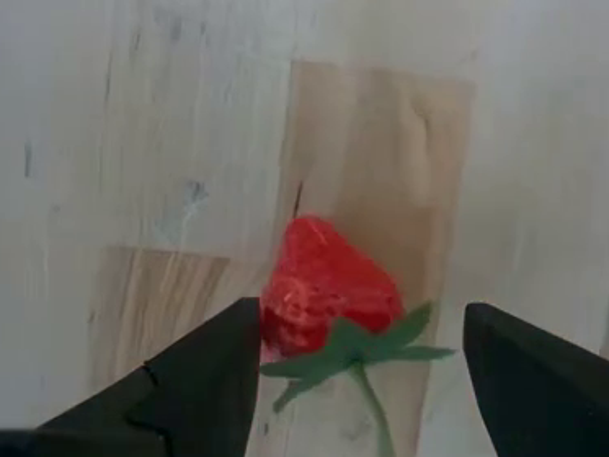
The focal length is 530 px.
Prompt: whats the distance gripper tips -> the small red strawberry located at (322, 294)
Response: 0.5 inches

